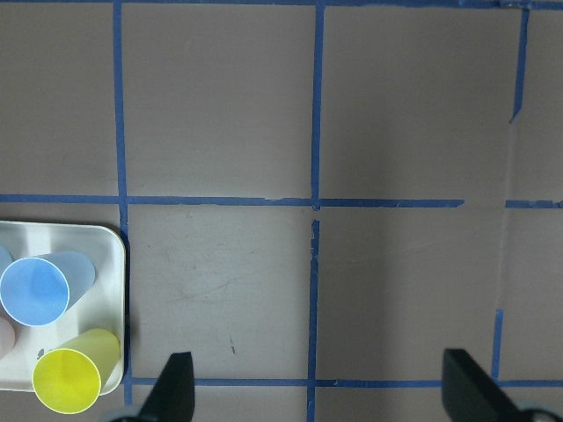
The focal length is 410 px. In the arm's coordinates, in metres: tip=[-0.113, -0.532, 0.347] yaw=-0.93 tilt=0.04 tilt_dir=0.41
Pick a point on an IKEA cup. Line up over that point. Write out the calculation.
IKEA cup: pixel (41, 286)
Going straight down, the gripper lands at: (293, 238)
Offset right in the image ≈ -0.300 m
Offset up in the image ≈ -0.048 m
Image right, in the arm's axes = (cos(yaw), sin(yaw)) = (cos(-0.93), sin(-0.93)) = (0.598, -0.802)
Image up, in the arm's axes = (-sin(yaw), cos(yaw)) = (0.802, 0.598)
Move = offset right × image right + offset up × image up = -0.300 × (0.598, -0.802) + (-0.048) × (0.802, 0.598) = (-0.218, 0.212) m
Goal = tip + move = (-0.113, -0.532) + (-0.218, 0.212) = (-0.331, -0.320) m
Distance to move = √((-0.218)² + 0.212²) = 0.304 m
Lined up before the move (within 0.02 m)? 0.304 ≥ 0.02, so no
